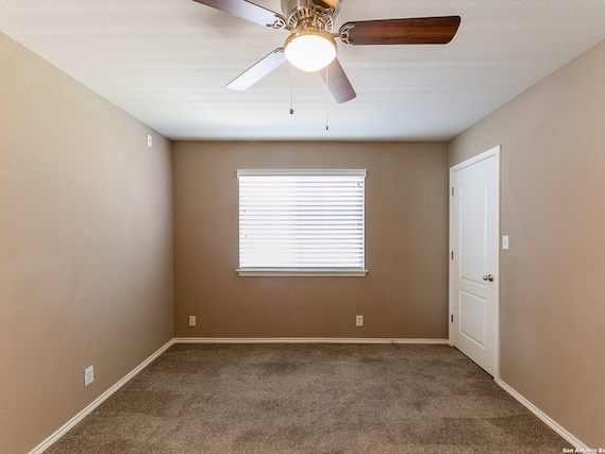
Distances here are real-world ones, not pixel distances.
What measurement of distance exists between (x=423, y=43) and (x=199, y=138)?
120 inches

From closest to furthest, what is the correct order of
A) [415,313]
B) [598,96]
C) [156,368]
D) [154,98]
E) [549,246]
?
1. [598,96]
2. [549,246]
3. [154,98]
4. [156,368]
5. [415,313]

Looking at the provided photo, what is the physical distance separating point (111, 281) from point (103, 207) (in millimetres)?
614

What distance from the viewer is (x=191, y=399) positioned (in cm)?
266

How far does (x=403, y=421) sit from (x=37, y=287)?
256 cm

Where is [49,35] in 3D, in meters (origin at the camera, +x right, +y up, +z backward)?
(-1.38, 1.05, -1.84)

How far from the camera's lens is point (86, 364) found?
248 cm

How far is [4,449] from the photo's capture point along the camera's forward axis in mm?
1840

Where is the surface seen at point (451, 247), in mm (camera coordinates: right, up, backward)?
(1762, -239, -3797)

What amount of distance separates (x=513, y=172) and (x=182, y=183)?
11.4 feet

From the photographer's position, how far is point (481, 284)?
10.3ft

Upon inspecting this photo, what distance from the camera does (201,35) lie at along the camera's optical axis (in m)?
1.81

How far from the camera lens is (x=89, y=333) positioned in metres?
2.51

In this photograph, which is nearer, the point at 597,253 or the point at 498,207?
the point at 597,253

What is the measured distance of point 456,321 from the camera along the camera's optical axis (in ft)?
12.1

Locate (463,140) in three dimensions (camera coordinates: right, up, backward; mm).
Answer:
(1753, 937, -3498)

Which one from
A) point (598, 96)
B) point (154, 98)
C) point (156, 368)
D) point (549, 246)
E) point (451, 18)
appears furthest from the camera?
point (156, 368)

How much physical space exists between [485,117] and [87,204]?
349 centimetres

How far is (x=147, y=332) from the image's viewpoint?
11.2 ft

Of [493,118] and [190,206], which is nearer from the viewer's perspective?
[493,118]

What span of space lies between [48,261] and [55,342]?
1.78ft

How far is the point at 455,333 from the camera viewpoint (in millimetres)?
3712

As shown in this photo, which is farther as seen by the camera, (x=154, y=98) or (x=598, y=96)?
(x=154, y=98)
